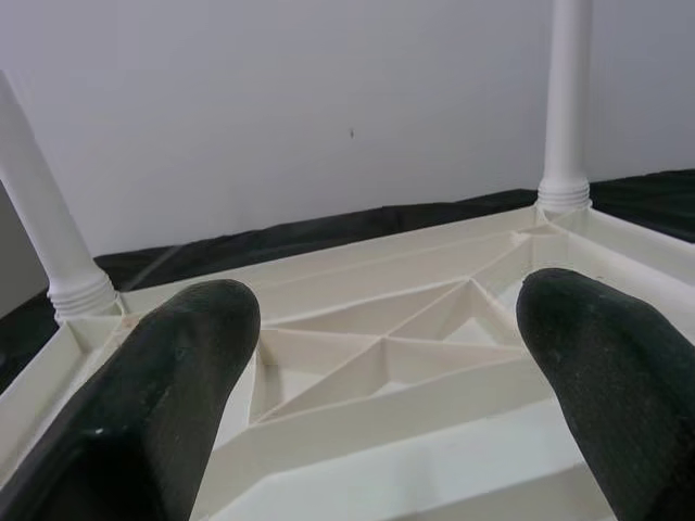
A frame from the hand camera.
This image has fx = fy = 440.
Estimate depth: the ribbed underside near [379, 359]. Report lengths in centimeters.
27.4cm

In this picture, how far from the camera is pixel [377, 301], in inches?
12.8in

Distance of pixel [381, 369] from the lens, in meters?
0.273m

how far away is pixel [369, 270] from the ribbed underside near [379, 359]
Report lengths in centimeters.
12.0cm

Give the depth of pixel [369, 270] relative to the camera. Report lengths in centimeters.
38.1cm

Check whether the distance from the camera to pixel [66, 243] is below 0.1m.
no

